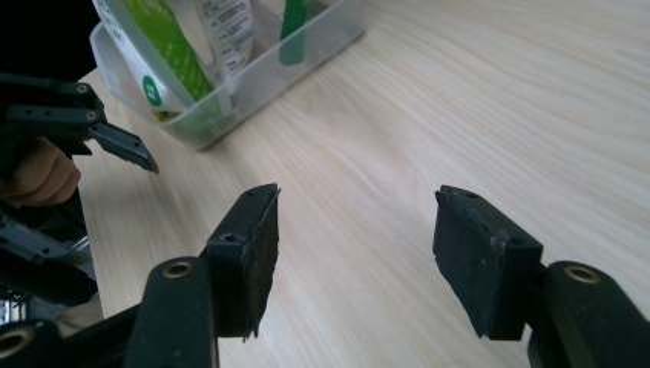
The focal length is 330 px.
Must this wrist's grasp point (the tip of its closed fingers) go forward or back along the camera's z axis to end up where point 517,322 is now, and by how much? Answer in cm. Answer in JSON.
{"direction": "back", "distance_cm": 4.0}

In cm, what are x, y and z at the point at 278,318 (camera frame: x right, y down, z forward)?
(-3.0, 8.8, 21.8)

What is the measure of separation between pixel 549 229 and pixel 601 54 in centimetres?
14.5

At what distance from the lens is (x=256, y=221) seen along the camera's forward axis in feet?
0.259

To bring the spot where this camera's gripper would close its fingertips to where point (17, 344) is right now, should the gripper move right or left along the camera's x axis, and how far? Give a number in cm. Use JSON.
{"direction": "left", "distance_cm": 5.7}

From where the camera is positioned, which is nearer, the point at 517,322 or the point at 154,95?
the point at 517,322

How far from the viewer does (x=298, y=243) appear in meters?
0.242

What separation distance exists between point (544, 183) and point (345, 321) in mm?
150

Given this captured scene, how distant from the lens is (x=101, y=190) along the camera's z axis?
0.344 meters

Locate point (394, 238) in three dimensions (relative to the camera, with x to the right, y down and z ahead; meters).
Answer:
(0.046, 0.036, 0.220)

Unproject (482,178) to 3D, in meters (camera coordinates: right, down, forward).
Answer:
(0.105, -0.004, 0.221)

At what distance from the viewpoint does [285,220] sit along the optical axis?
0.255 metres

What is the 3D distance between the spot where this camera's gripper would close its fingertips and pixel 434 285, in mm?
116

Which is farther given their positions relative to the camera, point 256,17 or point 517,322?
point 256,17

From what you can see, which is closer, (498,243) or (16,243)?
(498,243)

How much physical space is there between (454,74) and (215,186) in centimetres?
22.5

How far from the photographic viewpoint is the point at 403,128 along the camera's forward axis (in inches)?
10.31

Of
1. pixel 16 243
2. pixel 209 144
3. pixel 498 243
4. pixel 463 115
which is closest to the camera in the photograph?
pixel 498 243

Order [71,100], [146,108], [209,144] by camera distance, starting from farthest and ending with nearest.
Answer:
[209,144] → [146,108] → [71,100]

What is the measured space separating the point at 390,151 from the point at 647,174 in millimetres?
152

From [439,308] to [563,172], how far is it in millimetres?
115

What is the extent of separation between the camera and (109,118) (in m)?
0.412

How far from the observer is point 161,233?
289 millimetres

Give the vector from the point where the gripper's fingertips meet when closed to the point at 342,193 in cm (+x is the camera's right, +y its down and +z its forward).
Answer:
(0.5, 0.1, 13.8)

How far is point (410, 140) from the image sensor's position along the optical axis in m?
0.255

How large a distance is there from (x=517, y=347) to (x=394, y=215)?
0.100 meters

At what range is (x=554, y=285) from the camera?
2.48 inches
